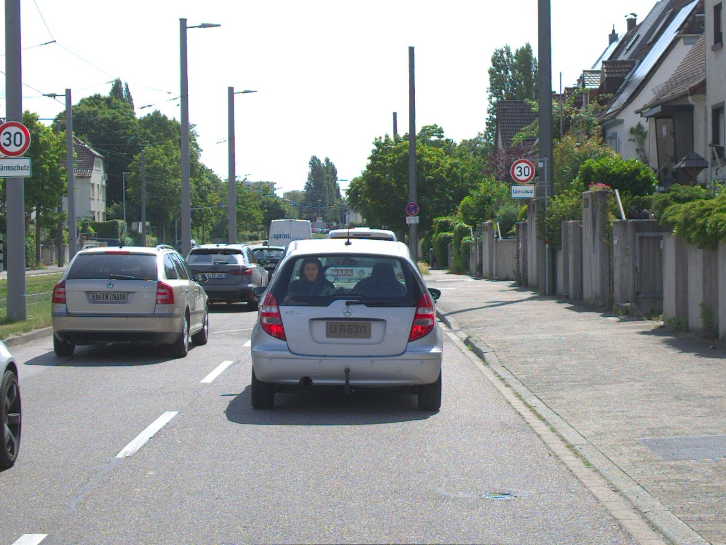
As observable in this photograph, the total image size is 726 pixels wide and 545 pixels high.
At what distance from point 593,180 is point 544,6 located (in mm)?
4573

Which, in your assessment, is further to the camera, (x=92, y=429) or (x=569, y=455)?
(x=92, y=429)

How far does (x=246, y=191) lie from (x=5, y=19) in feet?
162

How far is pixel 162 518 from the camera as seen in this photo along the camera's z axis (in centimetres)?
872

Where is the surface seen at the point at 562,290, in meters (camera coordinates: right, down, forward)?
(4.97, 0.45, 38.61)

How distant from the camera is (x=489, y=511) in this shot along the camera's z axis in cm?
893

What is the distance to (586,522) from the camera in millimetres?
8640

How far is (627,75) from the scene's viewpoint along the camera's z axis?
209 ft

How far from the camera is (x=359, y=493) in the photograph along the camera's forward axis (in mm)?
9581

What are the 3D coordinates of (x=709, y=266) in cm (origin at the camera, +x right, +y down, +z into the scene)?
(498, -8, 2230)

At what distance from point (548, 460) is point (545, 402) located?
419 cm

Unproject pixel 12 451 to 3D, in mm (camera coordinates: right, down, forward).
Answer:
(-2262, 1147, 10031)

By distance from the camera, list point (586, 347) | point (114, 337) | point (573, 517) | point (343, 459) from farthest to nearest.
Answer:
point (586, 347)
point (114, 337)
point (343, 459)
point (573, 517)

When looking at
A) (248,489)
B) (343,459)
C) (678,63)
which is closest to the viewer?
(248,489)

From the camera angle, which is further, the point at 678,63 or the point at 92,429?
the point at 678,63

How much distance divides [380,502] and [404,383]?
4.20 meters

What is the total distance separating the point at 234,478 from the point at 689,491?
9.51 ft

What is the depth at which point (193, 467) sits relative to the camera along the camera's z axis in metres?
10.6

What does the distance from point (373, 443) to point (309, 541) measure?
394 centimetres

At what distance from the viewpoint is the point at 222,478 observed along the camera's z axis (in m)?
10.0

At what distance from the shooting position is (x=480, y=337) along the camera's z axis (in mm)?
23799

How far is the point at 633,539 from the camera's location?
8.18 m

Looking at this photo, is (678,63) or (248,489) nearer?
(248,489)
